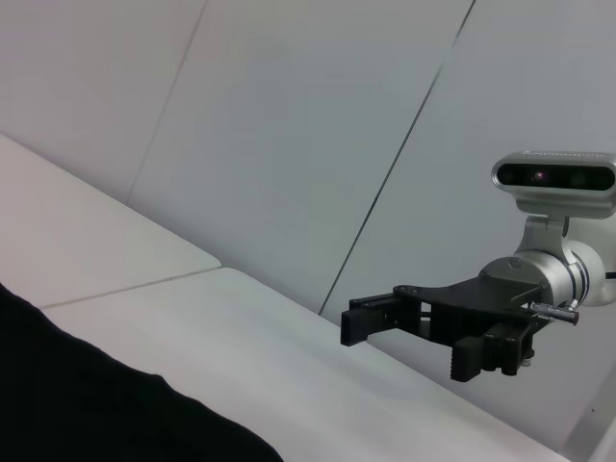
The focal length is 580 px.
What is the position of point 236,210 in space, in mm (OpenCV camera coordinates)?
(-104, -38, 937)

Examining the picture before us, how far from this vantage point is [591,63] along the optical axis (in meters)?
0.777

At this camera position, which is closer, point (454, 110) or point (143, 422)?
point (143, 422)

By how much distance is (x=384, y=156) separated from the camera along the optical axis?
863 mm

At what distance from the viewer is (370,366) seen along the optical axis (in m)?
0.784

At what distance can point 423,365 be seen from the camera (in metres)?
0.866

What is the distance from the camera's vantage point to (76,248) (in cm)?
71.7

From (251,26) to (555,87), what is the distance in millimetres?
445

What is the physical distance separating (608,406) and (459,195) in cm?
35.2

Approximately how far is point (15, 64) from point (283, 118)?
485 millimetres

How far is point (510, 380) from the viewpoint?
0.839 metres

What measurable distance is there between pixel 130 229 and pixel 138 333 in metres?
0.324

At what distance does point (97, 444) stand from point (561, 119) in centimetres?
69.0

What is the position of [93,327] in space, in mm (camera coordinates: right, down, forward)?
(-197, 89, 560)

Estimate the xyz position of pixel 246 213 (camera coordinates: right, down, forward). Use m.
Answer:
(-0.087, -0.034, 0.933)

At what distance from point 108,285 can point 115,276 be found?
0.030 m

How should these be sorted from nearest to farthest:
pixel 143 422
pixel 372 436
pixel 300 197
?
pixel 143 422, pixel 372 436, pixel 300 197

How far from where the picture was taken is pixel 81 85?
98.5 cm

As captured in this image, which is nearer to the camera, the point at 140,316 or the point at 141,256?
the point at 140,316

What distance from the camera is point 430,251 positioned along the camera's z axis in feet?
2.814

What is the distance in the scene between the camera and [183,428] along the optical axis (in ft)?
1.505

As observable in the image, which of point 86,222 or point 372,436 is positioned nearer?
point 372,436

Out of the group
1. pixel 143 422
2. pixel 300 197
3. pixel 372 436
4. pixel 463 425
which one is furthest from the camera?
pixel 300 197
